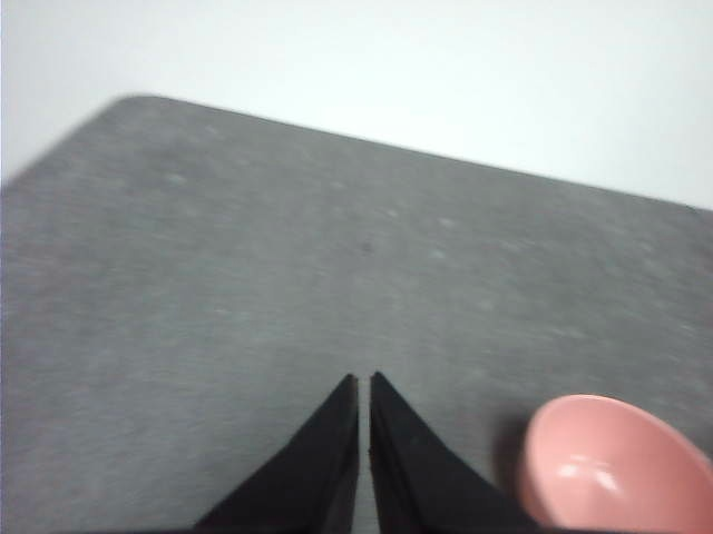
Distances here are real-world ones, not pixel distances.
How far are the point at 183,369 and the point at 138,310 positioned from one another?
0.068 metres

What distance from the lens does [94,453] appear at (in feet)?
0.950

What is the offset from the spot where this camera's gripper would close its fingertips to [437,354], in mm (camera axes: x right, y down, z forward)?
(58, 41, 292)

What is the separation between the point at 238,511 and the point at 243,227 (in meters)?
0.447

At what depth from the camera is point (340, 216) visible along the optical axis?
55.5 centimetres

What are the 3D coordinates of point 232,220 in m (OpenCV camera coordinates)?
(-0.132, -0.047, 0.504)

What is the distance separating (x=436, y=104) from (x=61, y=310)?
533 millimetres

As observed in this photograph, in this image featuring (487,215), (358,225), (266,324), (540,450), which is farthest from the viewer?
(487,215)

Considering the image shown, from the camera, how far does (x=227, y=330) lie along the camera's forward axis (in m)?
0.386

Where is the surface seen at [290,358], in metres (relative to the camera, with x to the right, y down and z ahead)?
(-0.056, 0.068, 0.376)

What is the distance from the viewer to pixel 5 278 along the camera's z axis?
0.380m

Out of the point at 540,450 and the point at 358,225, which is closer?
the point at 540,450

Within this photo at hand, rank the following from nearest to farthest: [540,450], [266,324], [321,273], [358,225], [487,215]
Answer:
[540,450], [266,324], [321,273], [358,225], [487,215]

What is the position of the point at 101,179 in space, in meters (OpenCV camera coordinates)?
(-0.265, -0.089, 0.512)

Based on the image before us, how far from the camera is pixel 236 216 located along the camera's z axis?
0.511 metres

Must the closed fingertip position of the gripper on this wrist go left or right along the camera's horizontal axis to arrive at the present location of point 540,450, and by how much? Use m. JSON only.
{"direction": "right", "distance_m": 0.106}

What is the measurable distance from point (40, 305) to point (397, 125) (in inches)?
20.08

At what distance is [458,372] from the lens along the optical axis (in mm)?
404

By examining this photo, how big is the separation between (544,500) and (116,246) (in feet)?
1.239

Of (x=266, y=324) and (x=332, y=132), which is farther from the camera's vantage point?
(x=332, y=132)

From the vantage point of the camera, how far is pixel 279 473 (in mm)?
80

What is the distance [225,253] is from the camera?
1.511 ft

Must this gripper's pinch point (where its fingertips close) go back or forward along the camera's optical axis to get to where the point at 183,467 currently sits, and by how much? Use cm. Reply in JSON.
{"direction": "forward", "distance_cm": 17.1}

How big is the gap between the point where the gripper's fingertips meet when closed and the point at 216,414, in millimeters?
234

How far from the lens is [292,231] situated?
51.1 centimetres

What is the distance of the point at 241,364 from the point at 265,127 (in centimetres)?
43.4

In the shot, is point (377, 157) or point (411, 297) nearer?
point (411, 297)
